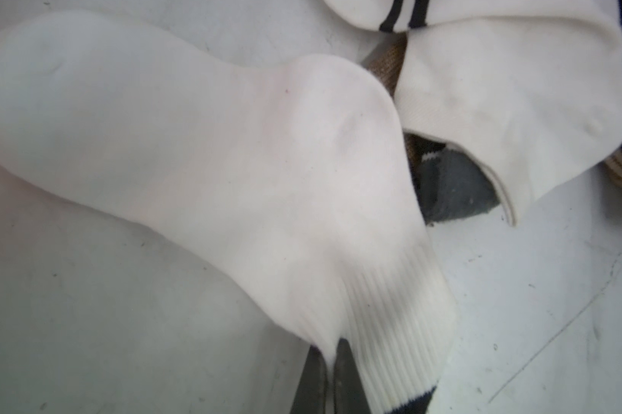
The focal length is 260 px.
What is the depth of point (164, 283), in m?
0.095
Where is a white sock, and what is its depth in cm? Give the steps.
Position in the image: (256, 163)
Opposite edges: (188, 249), (319, 55)
Apparent size = √((319 - 188)² + (249 - 55)²) = 234 px
Real size ≈ 9.5 cm
Depth = focal length · real size / apparent size = 260 · 9.5 / 234 = 10.6 cm
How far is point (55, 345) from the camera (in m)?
0.088
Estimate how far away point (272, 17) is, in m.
0.121
